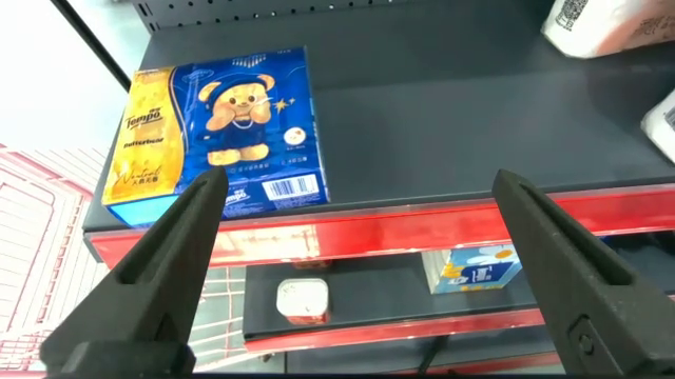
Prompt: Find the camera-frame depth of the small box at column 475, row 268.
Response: 56.6 cm

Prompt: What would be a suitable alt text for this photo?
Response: A robot gripper reaches toward dark store shelves with red edges that hold a few packaged goods.

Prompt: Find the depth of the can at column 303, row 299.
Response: 58.0 cm

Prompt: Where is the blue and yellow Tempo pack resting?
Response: On the dark upper shelf

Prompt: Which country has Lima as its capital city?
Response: Lima is the capital city of Peru.

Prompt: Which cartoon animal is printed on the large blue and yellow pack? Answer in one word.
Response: Bear

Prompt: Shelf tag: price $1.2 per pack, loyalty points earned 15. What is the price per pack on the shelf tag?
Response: $1.2 per pack

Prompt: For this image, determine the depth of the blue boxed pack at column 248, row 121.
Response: 27.1 cm

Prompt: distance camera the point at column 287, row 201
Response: 27.0 cm

